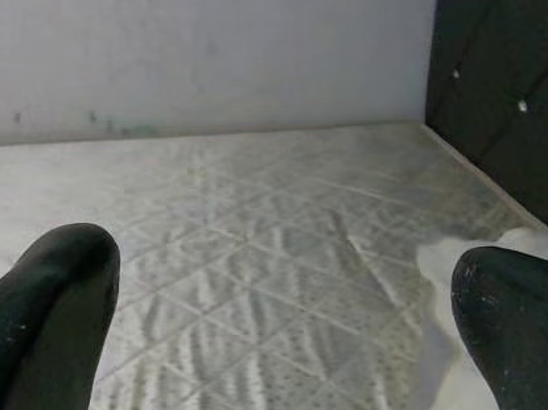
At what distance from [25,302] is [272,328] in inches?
25.09

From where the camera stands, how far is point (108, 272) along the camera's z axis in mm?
94

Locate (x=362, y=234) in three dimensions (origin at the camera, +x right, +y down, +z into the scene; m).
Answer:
(0.147, 0.049, 0.900)

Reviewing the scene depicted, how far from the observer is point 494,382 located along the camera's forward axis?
0.090 meters

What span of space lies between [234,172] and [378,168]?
304mm

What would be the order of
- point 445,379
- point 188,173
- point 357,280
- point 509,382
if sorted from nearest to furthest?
point 509,382 → point 445,379 → point 357,280 → point 188,173

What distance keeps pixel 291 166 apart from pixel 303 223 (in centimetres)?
25.4

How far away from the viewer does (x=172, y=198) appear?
40.55 inches

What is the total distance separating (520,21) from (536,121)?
181mm

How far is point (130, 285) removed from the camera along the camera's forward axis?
77.2 cm

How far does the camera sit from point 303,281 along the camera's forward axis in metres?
0.781

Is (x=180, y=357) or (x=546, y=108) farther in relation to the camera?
(x=546, y=108)

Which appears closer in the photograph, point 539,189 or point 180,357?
point 180,357

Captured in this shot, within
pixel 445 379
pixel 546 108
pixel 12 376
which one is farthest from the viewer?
pixel 546 108

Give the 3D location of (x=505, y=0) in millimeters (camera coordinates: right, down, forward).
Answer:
(416, -369, 991)

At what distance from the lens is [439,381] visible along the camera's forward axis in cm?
45.9

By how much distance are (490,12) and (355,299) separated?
653 millimetres

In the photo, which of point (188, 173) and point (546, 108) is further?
point (188, 173)

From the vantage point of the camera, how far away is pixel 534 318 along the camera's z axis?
3.08 inches

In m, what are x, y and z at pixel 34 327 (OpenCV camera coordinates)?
(-0.031, 0.016, 0.066)

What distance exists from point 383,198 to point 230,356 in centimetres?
49.7

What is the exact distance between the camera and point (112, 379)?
1.989ft

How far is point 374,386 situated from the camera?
1.968 ft
